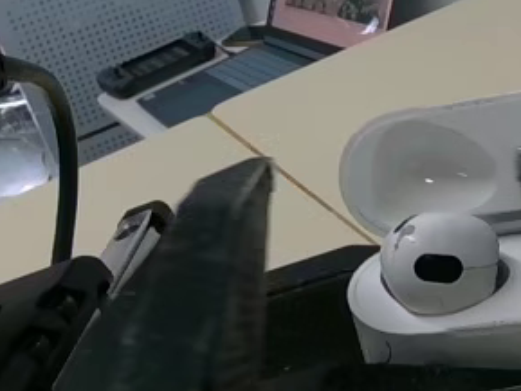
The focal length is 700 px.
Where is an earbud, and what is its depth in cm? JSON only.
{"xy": [438, 256], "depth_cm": 10.7}
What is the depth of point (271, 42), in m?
1.108
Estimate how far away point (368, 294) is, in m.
0.114
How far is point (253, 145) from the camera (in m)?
0.593
